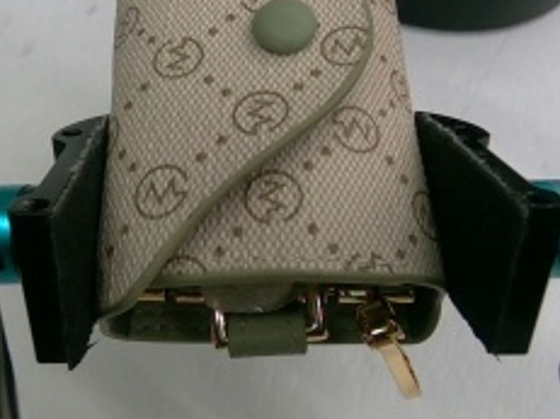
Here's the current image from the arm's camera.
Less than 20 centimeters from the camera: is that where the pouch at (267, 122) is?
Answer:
yes
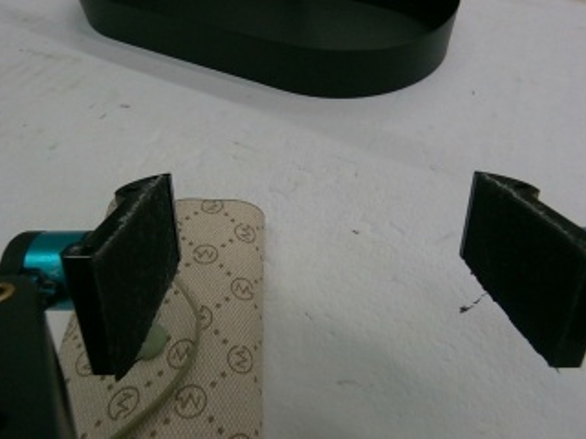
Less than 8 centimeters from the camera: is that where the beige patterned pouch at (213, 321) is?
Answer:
no
